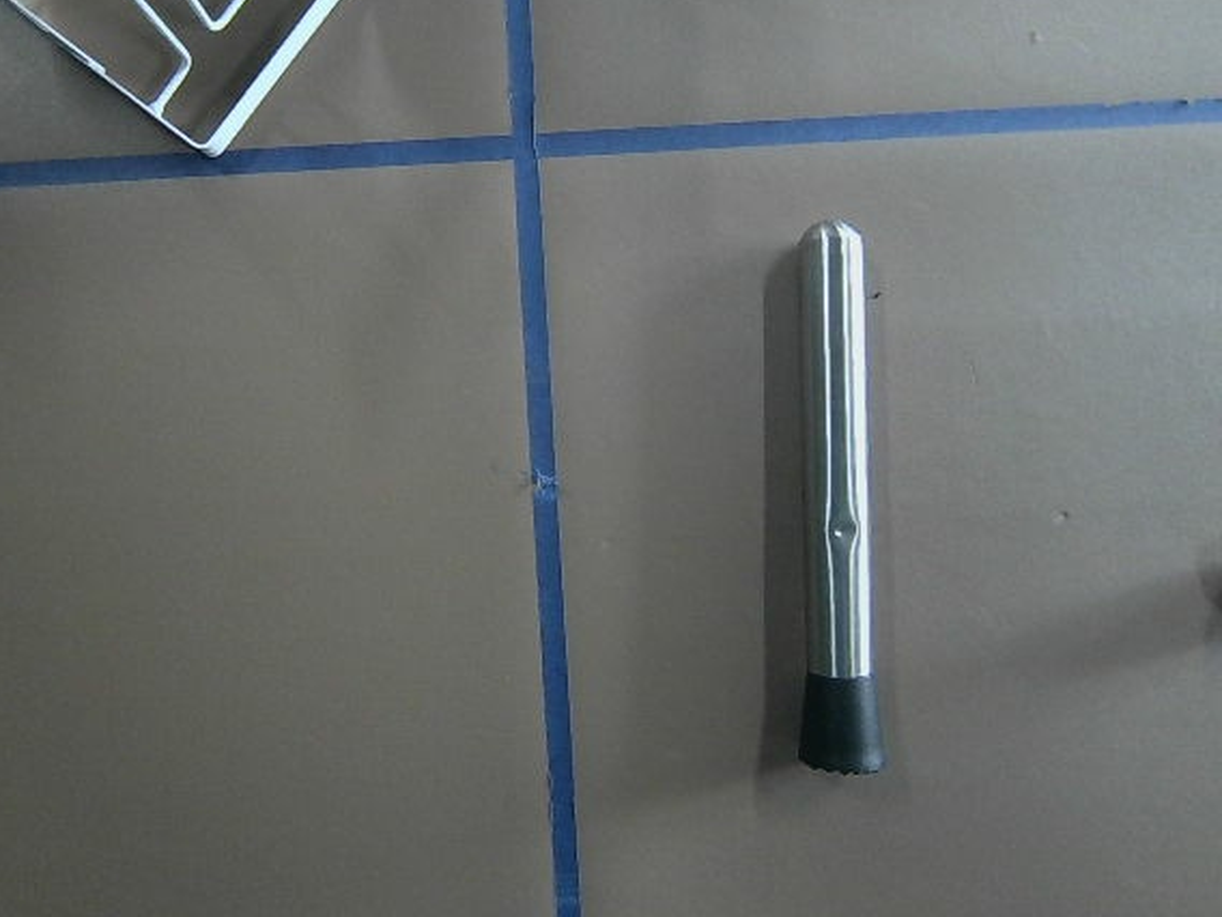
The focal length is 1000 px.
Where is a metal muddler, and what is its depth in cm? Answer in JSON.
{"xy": [842, 724], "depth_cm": 37.7}
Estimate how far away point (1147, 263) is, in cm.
40.0
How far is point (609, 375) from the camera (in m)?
0.398
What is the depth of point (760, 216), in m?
0.399
